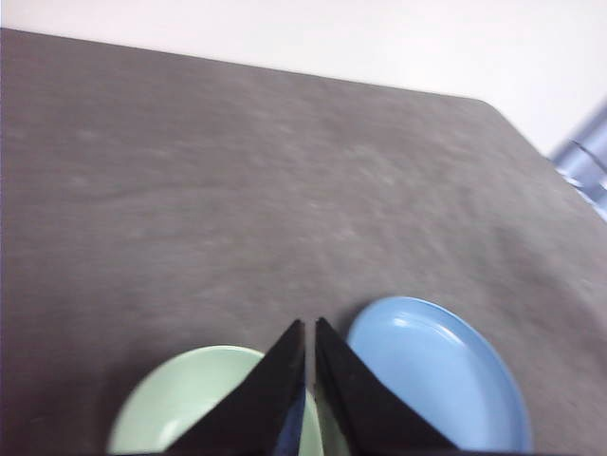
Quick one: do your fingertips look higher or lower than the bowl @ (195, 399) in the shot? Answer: higher
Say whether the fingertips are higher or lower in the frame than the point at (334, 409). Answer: higher
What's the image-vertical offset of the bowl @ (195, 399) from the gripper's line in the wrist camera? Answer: 160 mm down
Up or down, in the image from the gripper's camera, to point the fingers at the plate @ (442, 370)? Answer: down
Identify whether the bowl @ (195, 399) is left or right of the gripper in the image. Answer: left
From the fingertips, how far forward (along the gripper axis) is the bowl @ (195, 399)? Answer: 151 mm
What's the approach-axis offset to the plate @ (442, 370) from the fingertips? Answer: 269 mm
